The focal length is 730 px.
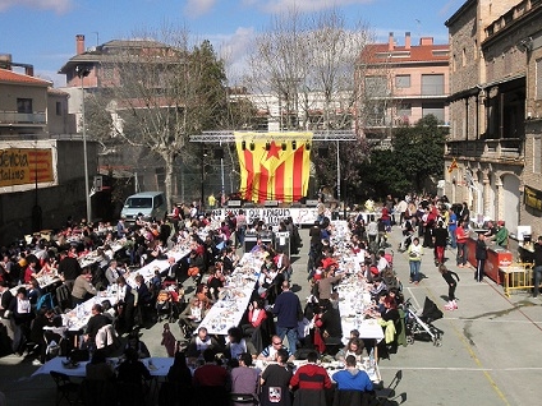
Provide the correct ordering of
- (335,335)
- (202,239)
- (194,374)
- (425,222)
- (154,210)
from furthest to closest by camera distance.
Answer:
(154,210)
(425,222)
(202,239)
(335,335)
(194,374)

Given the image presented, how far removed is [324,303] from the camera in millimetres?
14413

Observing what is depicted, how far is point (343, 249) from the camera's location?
70.0 feet

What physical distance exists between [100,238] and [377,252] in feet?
32.4

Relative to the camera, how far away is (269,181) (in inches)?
1417

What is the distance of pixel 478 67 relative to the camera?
36.9m

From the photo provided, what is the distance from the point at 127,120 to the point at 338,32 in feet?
47.7

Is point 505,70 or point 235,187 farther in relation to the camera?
point 235,187

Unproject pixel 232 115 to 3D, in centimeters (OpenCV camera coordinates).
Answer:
(-254, -570, 4756)

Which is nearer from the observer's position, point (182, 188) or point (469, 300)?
point (469, 300)

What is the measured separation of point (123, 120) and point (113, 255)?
26705mm

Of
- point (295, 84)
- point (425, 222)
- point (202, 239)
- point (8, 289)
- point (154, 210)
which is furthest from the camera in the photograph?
point (295, 84)

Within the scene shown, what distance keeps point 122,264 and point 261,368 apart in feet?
32.6

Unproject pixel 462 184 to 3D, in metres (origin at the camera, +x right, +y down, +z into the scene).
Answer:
(10.31, -1.00, 39.92)

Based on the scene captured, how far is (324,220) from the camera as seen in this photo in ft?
91.1

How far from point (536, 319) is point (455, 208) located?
702 inches

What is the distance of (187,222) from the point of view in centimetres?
3094

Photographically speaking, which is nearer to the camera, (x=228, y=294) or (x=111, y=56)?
(x=228, y=294)

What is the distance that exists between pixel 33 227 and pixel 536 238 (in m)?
20.6

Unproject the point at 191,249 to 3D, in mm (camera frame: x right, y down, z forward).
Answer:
(-2463, 1438, 22450)

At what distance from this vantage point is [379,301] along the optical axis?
1547cm

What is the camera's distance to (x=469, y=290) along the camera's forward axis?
20.8 metres

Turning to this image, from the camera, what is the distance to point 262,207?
3429cm
